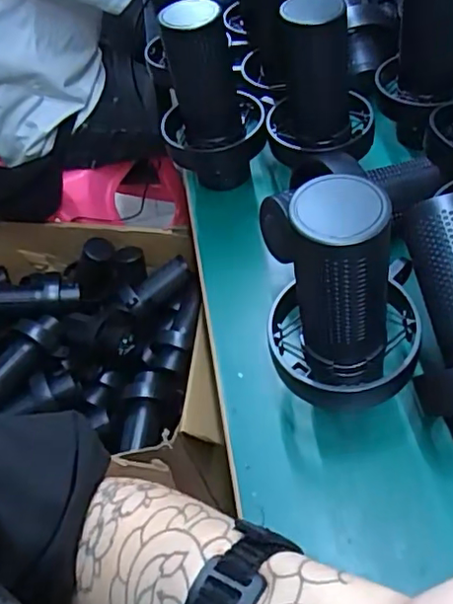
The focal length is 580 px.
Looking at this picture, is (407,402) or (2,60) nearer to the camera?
(407,402)

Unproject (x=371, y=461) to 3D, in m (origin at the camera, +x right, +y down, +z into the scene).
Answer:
(0.097, 0.106, 0.388)

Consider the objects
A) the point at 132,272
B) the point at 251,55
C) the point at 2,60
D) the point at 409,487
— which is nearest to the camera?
the point at 409,487

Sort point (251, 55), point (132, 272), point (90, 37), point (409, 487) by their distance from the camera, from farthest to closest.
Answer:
point (132, 272)
point (90, 37)
point (251, 55)
point (409, 487)

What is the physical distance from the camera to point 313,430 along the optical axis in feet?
1.35

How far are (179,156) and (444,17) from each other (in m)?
0.28

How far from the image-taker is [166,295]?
1.06 meters

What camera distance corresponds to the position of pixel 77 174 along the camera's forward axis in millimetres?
1099

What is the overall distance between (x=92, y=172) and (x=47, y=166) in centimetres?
7.9

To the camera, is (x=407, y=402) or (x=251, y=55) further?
(x=251, y=55)

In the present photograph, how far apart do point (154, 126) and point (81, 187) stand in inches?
9.03

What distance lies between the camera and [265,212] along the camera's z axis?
1.443 ft

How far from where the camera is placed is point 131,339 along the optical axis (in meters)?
0.99

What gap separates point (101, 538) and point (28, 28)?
2.664ft

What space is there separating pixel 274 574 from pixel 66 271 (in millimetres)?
1016

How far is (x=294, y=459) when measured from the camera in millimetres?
404

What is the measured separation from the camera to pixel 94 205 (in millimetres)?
1166

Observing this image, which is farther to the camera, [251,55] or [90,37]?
[90,37]

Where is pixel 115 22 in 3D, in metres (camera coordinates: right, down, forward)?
(-0.215, -0.545, 1.099)

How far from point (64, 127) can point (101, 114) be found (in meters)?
0.07

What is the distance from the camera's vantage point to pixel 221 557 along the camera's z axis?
0.27 meters

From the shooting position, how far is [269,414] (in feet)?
1.40

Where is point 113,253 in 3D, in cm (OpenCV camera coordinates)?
(-20.9, -9.4, 110.4)
